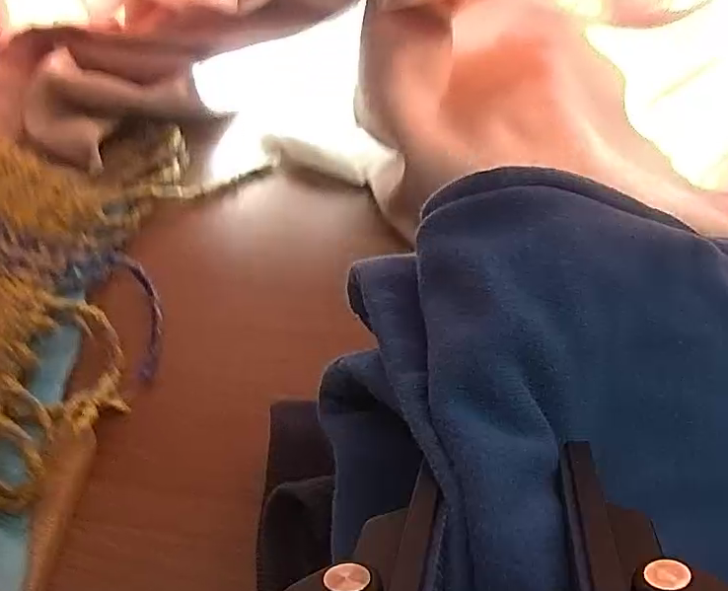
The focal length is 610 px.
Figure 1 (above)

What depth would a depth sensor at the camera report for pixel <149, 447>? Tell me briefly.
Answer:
Approximately 9.1 inches.
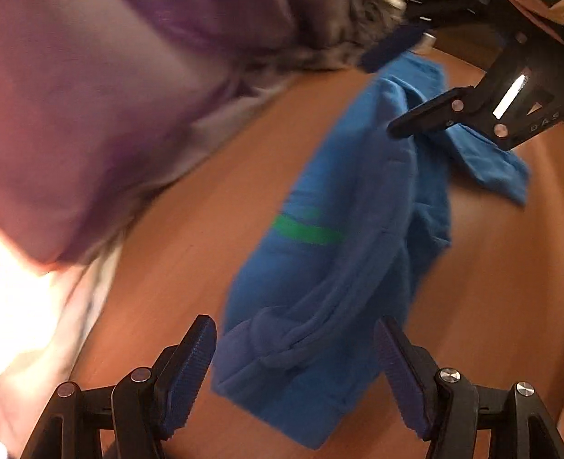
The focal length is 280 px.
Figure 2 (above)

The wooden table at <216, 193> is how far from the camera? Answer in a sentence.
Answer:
The wooden table at <216, 193> sits about 13.6 inches away.
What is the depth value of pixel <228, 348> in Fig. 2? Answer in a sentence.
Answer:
I'd say 9.0 inches.
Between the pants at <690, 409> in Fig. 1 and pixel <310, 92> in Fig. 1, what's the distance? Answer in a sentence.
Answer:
It's about 11.5 inches.
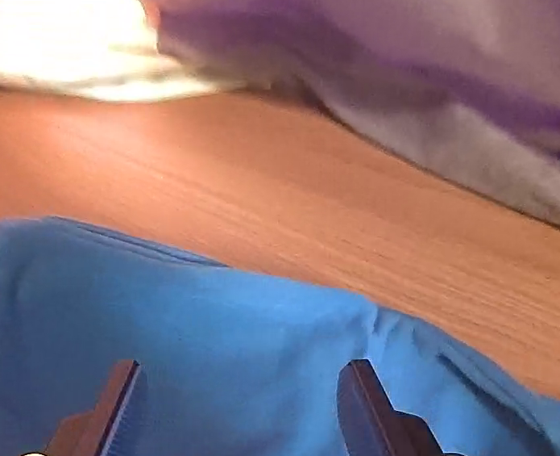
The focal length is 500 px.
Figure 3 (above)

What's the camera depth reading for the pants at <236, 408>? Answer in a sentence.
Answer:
The camera is 9.4 inches from the pants at <236, 408>.
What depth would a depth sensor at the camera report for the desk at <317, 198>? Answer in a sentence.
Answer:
It's roughly 13.3 inches from the lens.
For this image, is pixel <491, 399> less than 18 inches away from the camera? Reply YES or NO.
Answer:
YES
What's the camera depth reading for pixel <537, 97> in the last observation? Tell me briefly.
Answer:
Around 10.7 inches.
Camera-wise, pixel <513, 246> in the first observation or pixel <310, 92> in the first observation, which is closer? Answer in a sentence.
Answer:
Pixel <513, 246> in the first observation is nearer.
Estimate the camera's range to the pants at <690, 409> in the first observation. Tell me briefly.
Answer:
Depth: 4.3 inches.
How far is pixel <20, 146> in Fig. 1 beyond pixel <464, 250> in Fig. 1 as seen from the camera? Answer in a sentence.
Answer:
Pixel <20, 146> in Fig. 1 is farther by 7.2 inches.
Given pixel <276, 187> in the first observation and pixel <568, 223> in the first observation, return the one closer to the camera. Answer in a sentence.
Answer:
It looks like pixel <568, 223> in the first observation is nearer.
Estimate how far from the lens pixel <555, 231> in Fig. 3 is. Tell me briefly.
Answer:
Roughly 11.9 inches.
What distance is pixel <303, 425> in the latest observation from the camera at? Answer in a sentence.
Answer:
That's 9.2 inches.
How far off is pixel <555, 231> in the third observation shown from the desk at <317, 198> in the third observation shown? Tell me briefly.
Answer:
Roughly 6.6 inches.
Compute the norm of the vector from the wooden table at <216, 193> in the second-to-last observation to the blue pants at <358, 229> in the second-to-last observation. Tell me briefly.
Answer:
About 7.2 inches.
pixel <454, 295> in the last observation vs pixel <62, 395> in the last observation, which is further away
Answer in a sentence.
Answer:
I think pixel <454, 295> in the last observation.
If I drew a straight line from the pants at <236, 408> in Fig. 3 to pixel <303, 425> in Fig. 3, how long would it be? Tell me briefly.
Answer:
1.4 inches
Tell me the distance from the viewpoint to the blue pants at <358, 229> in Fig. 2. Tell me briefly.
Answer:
10.0 inches.
